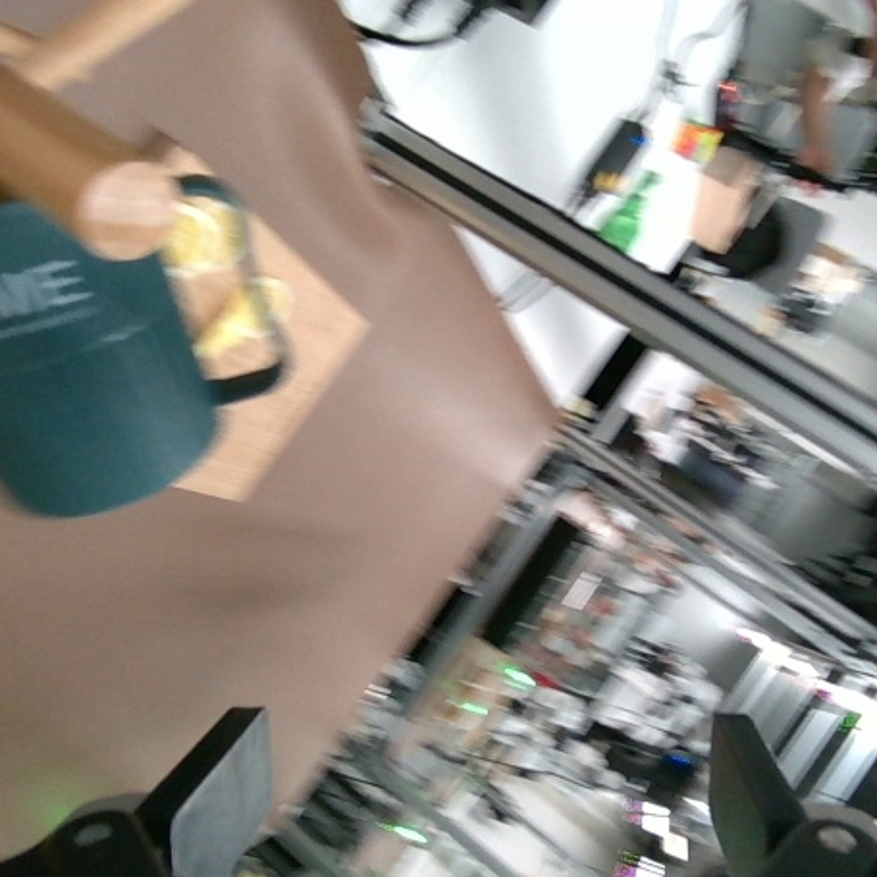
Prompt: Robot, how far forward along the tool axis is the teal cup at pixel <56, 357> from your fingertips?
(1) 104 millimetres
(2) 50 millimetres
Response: (2) 50 millimetres

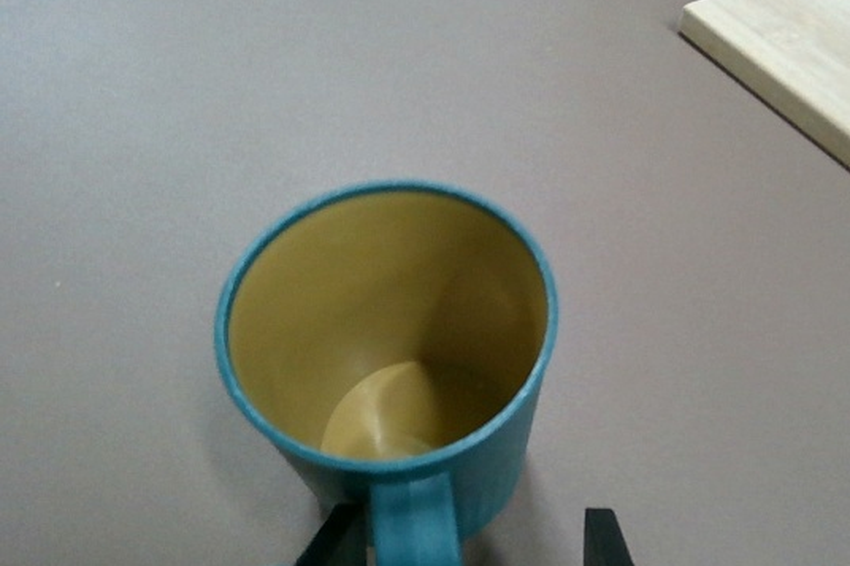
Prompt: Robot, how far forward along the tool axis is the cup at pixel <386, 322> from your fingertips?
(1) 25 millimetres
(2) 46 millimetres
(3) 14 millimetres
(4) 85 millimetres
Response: (2) 46 millimetres

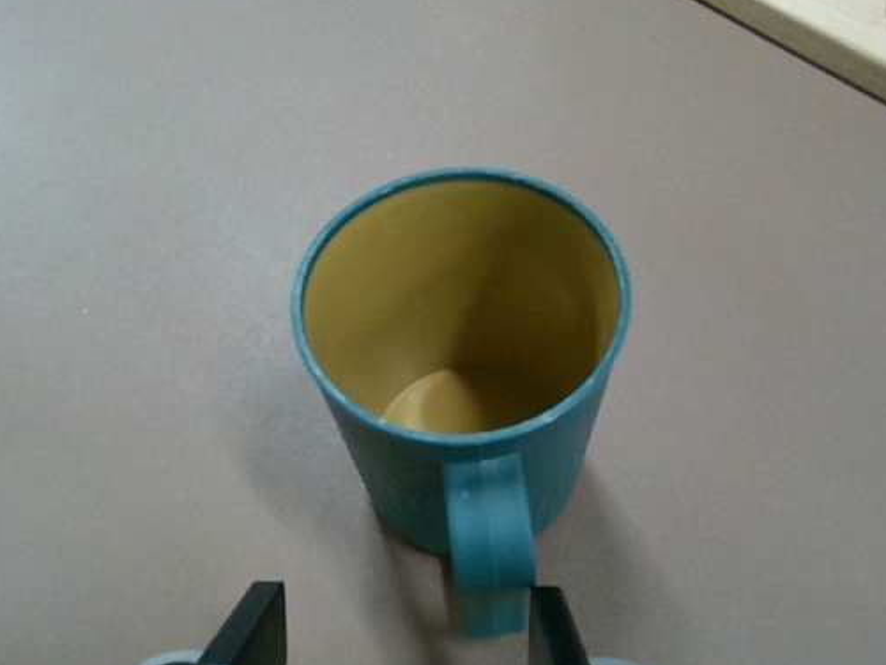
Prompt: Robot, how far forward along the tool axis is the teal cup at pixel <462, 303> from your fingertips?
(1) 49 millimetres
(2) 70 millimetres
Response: (2) 70 millimetres

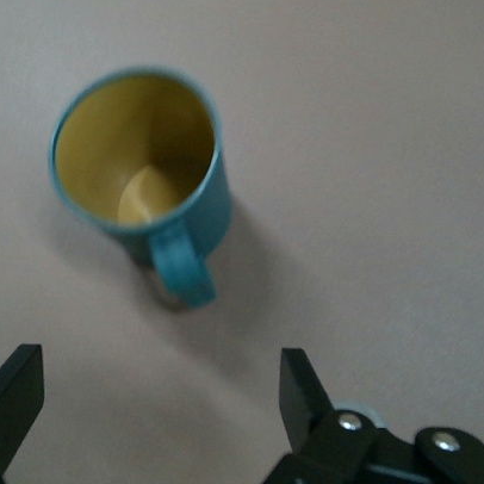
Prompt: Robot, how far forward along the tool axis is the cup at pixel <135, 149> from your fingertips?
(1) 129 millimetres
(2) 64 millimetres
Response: (1) 129 millimetres

